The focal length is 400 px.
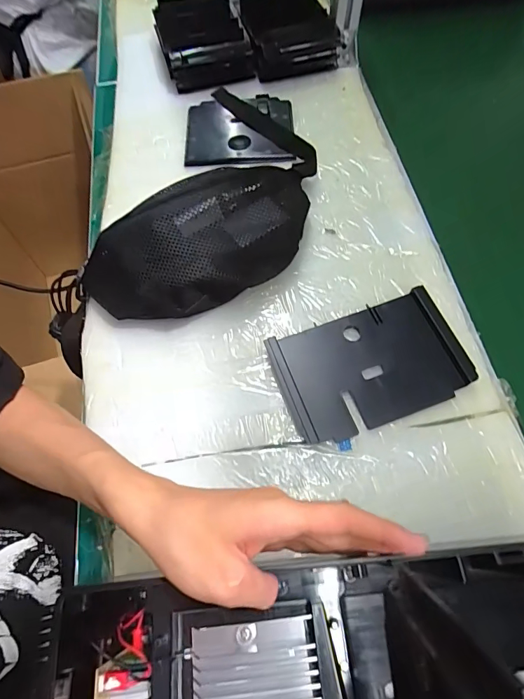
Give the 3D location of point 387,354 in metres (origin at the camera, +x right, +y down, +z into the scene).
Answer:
(0.132, 0.005, 0.418)

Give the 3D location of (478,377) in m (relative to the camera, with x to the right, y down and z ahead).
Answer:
(0.215, 0.028, 0.397)

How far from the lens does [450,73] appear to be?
2.655ft

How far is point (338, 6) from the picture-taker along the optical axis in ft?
1.914

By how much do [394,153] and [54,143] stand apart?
3.135 ft

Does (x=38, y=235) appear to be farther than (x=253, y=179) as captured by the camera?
Yes

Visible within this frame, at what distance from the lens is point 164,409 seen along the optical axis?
0.416m

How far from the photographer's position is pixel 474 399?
1.304ft

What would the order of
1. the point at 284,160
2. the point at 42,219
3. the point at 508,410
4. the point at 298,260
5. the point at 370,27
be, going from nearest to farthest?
the point at 508,410
the point at 298,260
the point at 284,160
the point at 370,27
the point at 42,219

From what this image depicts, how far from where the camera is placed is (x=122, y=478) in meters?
0.252

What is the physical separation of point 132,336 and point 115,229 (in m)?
0.118

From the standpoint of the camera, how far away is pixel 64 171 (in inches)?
45.22

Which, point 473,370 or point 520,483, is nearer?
point 520,483

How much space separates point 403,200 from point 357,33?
0.350 meters

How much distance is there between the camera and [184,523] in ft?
0.715

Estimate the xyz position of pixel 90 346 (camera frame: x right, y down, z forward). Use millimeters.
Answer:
(-194, -4, 452)

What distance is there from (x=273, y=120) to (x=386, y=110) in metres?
0.392

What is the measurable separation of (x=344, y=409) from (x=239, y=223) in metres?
0.227

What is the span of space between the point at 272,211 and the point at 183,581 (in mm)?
362

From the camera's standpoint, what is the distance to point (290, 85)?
631 mm

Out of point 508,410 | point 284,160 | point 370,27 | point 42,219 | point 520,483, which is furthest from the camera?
point 42,219

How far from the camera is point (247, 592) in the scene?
8.22 inches

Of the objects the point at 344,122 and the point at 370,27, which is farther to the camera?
the point at 370,27
